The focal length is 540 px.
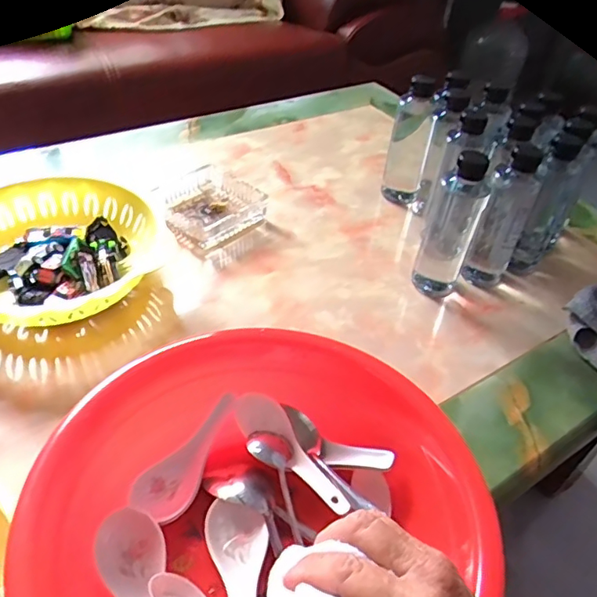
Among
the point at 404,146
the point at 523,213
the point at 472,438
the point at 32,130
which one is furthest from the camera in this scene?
the point at 32,130

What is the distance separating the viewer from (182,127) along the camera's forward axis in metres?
0.928

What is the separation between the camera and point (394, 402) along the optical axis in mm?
434

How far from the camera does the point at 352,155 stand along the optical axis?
2.974ft

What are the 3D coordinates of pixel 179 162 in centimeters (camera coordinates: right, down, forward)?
(-18.9, -21.6, 85.9)

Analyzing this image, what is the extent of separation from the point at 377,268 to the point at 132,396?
368 millimetres

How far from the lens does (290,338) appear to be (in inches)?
18.32

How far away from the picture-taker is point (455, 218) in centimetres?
58.8

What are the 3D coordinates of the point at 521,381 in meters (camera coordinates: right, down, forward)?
(0.236, 0.087, 0.572)

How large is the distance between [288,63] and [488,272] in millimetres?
1169

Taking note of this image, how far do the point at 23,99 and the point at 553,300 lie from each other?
3.782 ft

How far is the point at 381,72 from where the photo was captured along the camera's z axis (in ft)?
4.837

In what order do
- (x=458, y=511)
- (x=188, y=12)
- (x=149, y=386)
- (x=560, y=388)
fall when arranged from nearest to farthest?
(x=458, y=511) < (x=149, y=386) < (x=560, y=388) < (x=188, y=12)

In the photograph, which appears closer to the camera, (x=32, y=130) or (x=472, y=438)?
(x=472, y=438)

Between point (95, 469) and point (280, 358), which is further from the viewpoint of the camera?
point (280, 358)

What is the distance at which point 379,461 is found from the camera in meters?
0.433

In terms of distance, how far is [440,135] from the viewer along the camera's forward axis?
734 mm

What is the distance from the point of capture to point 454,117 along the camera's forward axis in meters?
0.666

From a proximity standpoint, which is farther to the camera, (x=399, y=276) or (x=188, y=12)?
(x=188, y=12)

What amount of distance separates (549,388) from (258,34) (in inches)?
55.17

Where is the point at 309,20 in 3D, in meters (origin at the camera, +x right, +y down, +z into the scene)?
(0.032, -0.846, 1.645)

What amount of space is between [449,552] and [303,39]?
155.7cm

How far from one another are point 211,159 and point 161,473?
0.572 meters
